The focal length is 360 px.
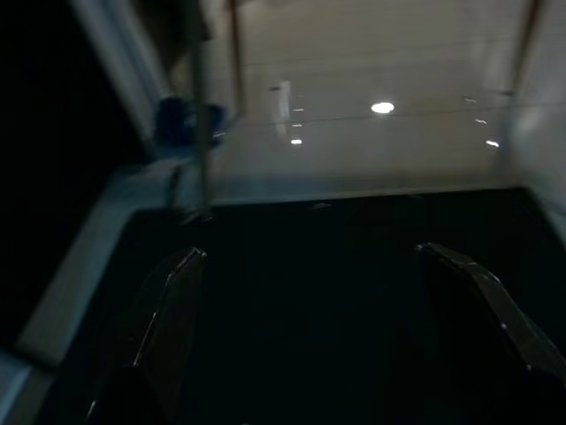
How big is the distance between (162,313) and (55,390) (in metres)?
1.06

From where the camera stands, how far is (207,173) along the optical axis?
1.04m

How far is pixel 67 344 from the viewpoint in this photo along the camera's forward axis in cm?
95.4

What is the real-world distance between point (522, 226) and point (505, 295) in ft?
3.59

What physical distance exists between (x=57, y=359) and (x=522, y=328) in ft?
3.72

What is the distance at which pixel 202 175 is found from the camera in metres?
1.04

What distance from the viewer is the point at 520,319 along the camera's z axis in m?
0.08

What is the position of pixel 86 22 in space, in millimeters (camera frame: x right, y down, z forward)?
(-591, -551, 1052)

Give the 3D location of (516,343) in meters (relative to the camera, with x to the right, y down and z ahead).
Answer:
(0.043, 0.025, 0.068)

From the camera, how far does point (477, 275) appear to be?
8.7cm

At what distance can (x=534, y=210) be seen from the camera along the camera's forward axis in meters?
1.03

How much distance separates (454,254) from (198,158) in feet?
3.15

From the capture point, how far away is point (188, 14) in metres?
0.76

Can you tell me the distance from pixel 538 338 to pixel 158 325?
7.7 cm

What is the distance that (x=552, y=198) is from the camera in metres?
1.06

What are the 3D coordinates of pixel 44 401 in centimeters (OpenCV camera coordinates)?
(-59.4, 46.1, 87.9)

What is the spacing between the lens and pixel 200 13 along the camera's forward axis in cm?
78.2
